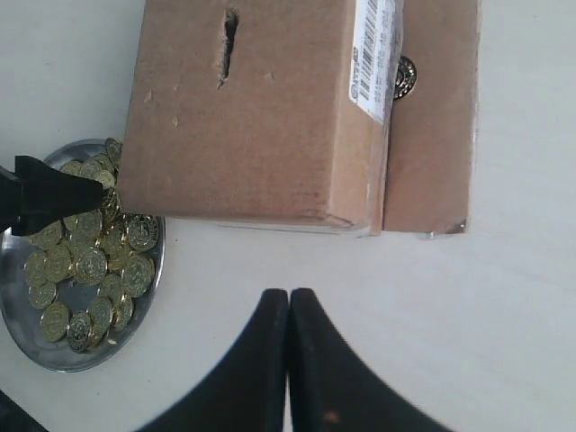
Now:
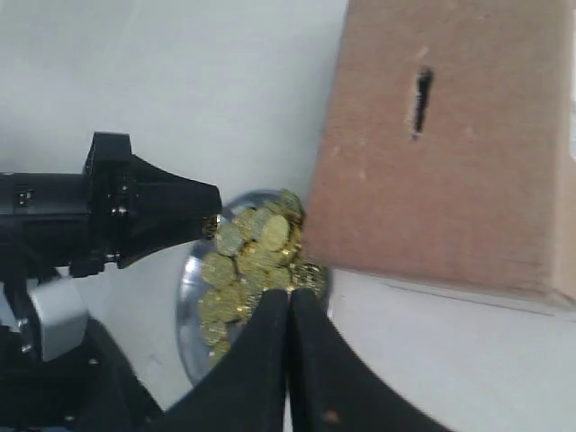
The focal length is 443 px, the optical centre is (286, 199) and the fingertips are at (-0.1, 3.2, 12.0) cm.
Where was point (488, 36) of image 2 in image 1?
out of view
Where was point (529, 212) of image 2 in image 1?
[313, 150]
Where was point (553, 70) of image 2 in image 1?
[337, 17]
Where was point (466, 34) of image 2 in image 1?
out of view
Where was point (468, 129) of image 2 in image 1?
[268, 74]
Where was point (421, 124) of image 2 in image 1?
[228, 69]
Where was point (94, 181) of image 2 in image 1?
out of view
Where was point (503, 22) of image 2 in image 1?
out of view
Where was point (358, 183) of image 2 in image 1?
[171, 129]
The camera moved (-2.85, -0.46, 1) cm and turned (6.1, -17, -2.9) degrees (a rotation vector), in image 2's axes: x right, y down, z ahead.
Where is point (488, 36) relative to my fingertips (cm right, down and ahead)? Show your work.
In image 1: out of view, so can't triangulate
Depth by eye ≈ 23.3 cm
Right of the camera = (x - centre x) * depth / focal length = (488 - 286) * 23.3 / 443 = 10.6 cm
Down from the camera = (y - centre y) * depth / focal length = (36 - 199) * 23.3 / 443 = -8.6 cm
From the fingertips = (right, down, depth) - fingertips = (10.6, -8.6, 23.3) - (-0.1, 3.2, 12.0) = (10.7, -11.8, 11.3) cm
Between the fingers? no
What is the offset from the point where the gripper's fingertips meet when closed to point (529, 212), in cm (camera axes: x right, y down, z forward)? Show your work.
In image 1: (313, 150)
Lens distortion: small
Corrected for the turn = (313, 150) rotated by (-6.1, 17, 2.9) degrees = (452, 201)
Shift in x = 452 - 529 = -77 px
Pixels from centre = 452 - 286 = 166 px
Depth = (focal length * move right - pixels from centre * move ahead) / shift = (443 * (-2.85) - 166 * 1) / (-77) = (-1262.55 - 166) / (-77) = -1428.55 / (-77) = 18.6 cm
Right of the camera = (x - centre x) * depth / focal length = (529 - 286) * 18.6 / 443 = 10.2 cm
Down from the camera = (y - centre y) * depth / focal length = (212 - 199) * 18.6 / 443 = 0.5 cm
From the fingertips = (right, down, depth) - fingertips = (10.2, 0.5, 18.6) - (-0.1, 3.2, 12.0) = (10.3, -2.7, 6.6) cm
Between the fingers? no
